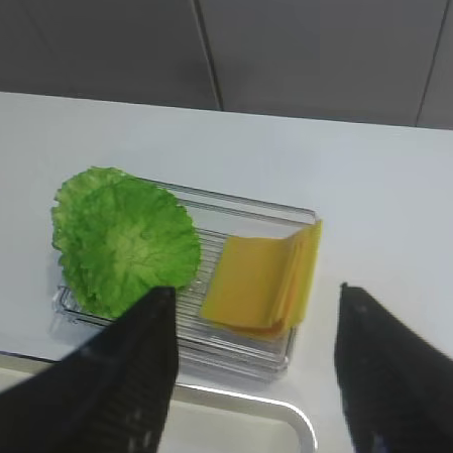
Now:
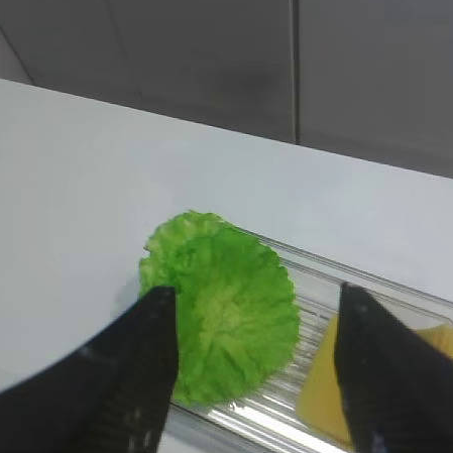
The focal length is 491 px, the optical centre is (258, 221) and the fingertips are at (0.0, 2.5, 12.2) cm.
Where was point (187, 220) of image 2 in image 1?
[91, 175]
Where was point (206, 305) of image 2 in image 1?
[116, 241]
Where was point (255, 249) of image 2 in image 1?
[154, 193]
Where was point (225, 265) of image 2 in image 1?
[129, 208]
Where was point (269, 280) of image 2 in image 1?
[170, 217]
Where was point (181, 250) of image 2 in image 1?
[87, 198]
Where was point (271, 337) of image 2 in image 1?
[177, 262]
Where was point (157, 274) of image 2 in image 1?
[67, 218]
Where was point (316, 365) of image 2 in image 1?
[213, 279]
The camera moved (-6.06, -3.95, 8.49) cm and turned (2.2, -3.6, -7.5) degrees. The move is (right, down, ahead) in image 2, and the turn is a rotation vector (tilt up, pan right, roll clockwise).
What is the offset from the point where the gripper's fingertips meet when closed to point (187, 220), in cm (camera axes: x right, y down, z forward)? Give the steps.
Same point in image 1: (91, 175)
Lens distortion: small
Corrected for the turn = (91, 175) rotated by (-2.2, 3.6, 7.5) degrees = (131, 176)
Shift in x = 131 - 187 = -56 px
Pixels from centre = 131 - 258 = -127 px
Depth = (focal length × move right - pixels from centre × move ahead) / shift = (491 × (-6.06) - (-127) × 8.49) / (-56) = (-2975.46 - (-1078.23)) / (-56) = -1897.23 / (-56) = 33.9 cm
Right of the camera = (x - centre x) × depth / focal length = (187 - 258) × 33.9 / 491 = -4.9 cm
Down from the camera = (y - centre y) × depth / focal length = (220 - 221) × 33.9 / 491 = -0.1 cm
From the fingertips = (right, down, depth) - fingertips = (-4.9, -0.1, 33.9) - (0.0, 2.5, 12.2) = (-4.9, -2.6, 21.7) cm
Between the fingers? no
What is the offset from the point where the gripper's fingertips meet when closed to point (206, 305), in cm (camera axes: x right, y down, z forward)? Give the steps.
Same point in image 1: (116, 241)
Lens distortion: small
Corrected for the turn = (116, 241) rotated by (-2.2, 3.6, 7.5) degrees = (146, 243)
Shift in y = 243 - 305 = -62 px
Pixels from centre = 243 - 221 = 22 px
Depth = (focal length × move down - pixels from centre × move ahead) / shift = (491 × (-3.95) - 22 × 8.49) / (-62) = (-1939.45 - 186.78) / (-62) = -2126.23 / (-62) = 34.3 cm
Right of the camera = (x - centre x) × depth / focal length = (206 - 258) × 34.3 / 491 = -3.6 cm
Down from the camera = (y - centre y) × depth / focal length = (305 - 221) × 34.3 / 491 = 5.9 cm
From the fingertips = (right, down, depth) - fingertips = (-3.6, 5.9, 34.3) - (0.0, 2.5, 12.2) = (-3.6, 3.4, 22.1) cm
Between the fingers? no
